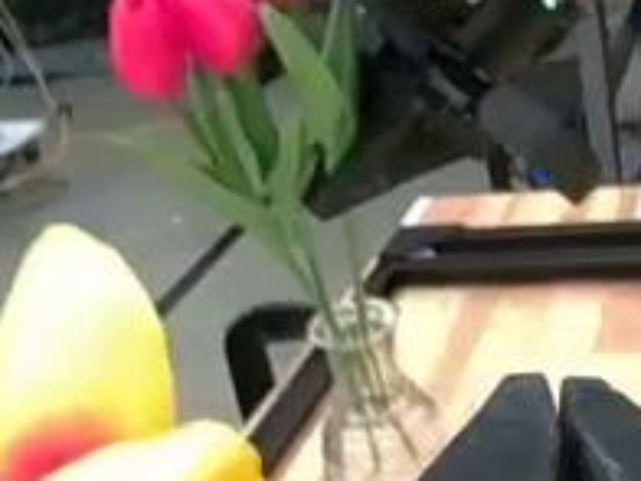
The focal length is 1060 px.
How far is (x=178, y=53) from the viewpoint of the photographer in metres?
0.45

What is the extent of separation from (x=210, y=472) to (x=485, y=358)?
2.066 ft

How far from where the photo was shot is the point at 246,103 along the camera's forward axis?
46.8cm

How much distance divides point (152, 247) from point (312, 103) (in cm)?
309.9

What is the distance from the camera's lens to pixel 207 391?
2.60 m

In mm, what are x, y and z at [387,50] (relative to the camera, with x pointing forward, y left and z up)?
(460, -30, 82)

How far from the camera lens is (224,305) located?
9.881 feet

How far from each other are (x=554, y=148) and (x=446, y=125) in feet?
0.17

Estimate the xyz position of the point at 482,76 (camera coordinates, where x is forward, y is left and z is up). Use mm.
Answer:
(447, -70, 70)

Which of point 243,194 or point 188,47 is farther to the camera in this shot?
point 243,194

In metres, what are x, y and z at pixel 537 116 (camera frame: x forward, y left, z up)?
(0.426, -0.090, 0.051)

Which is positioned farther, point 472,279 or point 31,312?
point 472,279

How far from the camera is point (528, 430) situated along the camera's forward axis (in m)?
0.09

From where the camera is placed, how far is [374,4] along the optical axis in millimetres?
445

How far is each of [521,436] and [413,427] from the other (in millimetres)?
504

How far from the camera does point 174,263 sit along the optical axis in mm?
3358

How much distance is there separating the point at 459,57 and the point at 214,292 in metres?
2.69

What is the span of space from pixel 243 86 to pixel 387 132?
0.07m

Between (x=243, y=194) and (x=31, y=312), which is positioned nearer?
(x=31, y=312)

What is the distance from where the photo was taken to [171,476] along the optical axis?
14.5 cm

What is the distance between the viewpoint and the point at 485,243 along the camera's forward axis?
90.2 cm

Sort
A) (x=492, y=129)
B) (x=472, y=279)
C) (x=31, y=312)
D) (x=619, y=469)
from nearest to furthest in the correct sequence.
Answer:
(x=619, y=469), (x=31, y=312), (x=492, y=129), (x=472, y=279)

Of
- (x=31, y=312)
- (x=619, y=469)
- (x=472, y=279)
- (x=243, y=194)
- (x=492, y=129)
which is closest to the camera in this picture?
(x=619, y=469)
